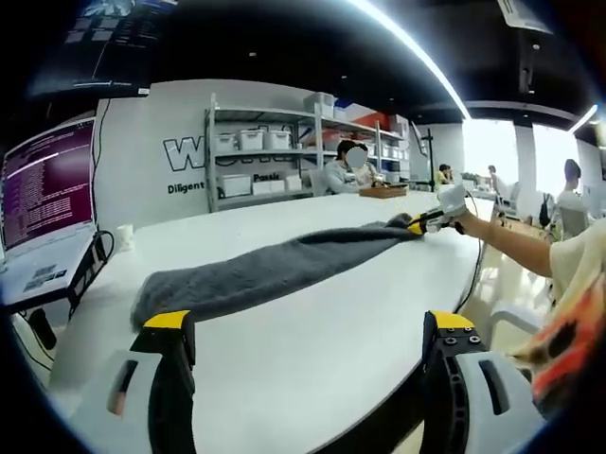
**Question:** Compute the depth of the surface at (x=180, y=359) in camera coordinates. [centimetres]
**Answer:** ~6.0 centimetres.

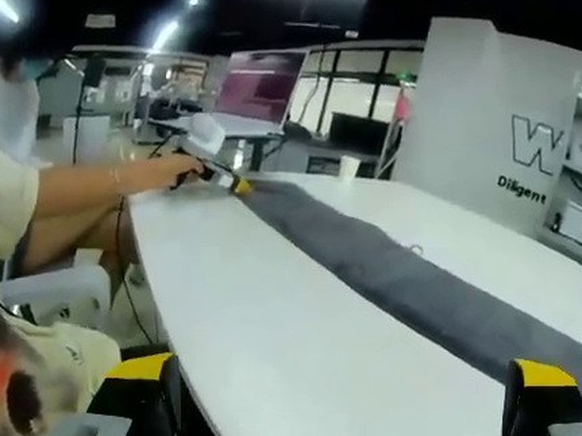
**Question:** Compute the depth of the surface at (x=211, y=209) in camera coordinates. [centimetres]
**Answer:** ~48.6 centimetres.

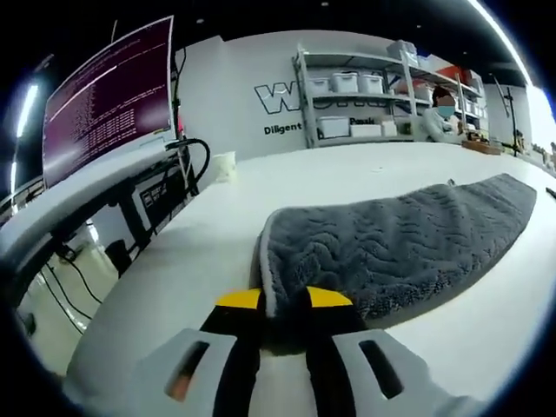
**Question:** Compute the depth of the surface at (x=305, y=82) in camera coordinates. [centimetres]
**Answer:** ~164.2 centimetres.

